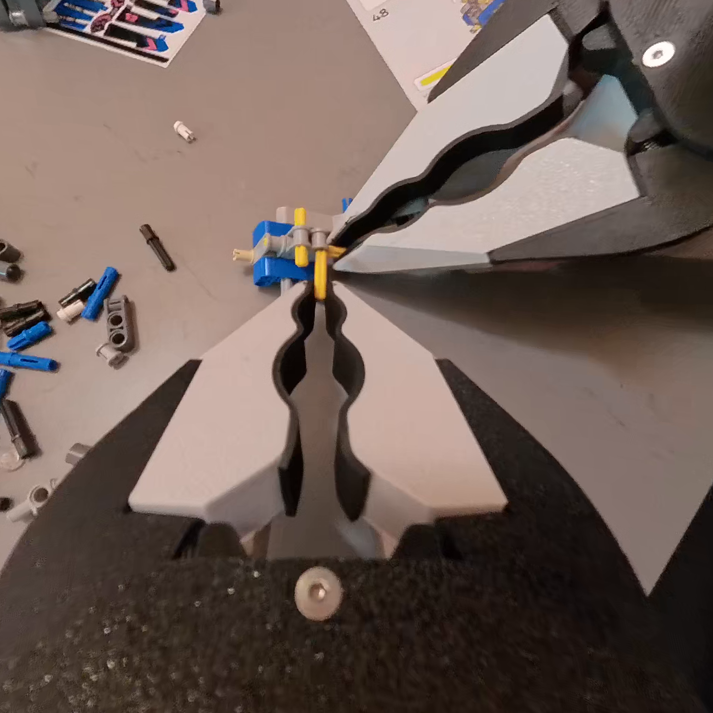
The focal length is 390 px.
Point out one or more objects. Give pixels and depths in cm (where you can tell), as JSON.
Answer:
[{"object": "black pin", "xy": [157, 247], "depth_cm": 15.8}, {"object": "open instruction booklet", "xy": [409, 7], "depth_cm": 21.7}, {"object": "white pin", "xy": [184, 131], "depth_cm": 17.6}, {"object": "yellow axle", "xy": [320, 274]}, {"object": "sticker sheet", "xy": [131, 7], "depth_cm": 19.9}]

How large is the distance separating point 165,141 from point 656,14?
0.630 ft

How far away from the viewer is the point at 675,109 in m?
0.101

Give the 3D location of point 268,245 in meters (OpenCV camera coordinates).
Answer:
(-0.037, -0.046, 0.149)

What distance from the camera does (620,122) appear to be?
123mm

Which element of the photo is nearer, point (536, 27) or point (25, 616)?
point (25, 616)

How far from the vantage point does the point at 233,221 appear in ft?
0.567

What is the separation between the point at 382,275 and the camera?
0.176 metres

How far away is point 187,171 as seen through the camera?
0.176 meters

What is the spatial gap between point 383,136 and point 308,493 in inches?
7.04

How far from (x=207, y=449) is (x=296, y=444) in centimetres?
1.7

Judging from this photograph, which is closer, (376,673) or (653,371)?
(376,673)

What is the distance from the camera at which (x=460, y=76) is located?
12.7 centimetres

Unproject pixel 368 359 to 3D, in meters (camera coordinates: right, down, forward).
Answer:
(0.002, 0.000, 0.097)

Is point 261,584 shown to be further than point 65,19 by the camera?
No

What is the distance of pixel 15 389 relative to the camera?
0.139 m

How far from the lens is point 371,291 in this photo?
17.3cm

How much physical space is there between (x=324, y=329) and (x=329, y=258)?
3.1 cm
